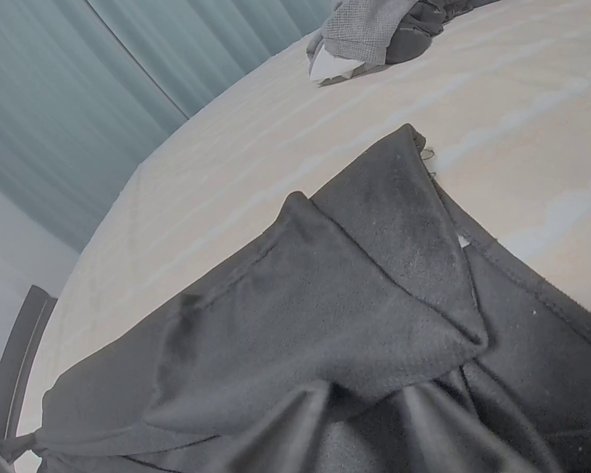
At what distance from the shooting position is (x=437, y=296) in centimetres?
9.5

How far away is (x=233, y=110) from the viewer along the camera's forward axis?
0.64m

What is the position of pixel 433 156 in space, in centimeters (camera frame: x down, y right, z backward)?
(-5.1, 8.4, -15.0)

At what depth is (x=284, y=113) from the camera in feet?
1.20

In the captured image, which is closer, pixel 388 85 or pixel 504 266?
pixel 504 266

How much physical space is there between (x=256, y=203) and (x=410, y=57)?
24.4cm

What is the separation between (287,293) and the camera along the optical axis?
14.7 centimetres

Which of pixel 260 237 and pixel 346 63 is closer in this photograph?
pixel 260 237

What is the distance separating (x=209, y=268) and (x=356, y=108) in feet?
0.66

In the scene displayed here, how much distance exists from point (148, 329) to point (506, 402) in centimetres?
23.3

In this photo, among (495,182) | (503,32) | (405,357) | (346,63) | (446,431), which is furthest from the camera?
(346,63)

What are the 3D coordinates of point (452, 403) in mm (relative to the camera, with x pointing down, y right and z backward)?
(50, 44, -63)

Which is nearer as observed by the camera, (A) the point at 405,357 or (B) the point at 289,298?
(A) the point at 405,357

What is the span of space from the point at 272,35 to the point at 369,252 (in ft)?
5.03

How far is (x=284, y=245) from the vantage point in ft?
0.54

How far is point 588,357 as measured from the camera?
0.05 meters

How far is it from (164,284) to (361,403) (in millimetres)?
247

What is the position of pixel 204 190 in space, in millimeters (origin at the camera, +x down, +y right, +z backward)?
(-60, -122, -363)

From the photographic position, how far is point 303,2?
1.13 metres

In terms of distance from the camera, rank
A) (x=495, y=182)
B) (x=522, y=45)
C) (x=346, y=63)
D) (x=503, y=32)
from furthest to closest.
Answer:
(x=346, y=63) → (x=503, y=32) → (x=522, y=45) → (x=495, y=182)

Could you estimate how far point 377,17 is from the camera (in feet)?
0.82

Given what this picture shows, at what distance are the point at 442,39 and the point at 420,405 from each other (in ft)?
1.23

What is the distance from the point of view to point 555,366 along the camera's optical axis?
0.06 m
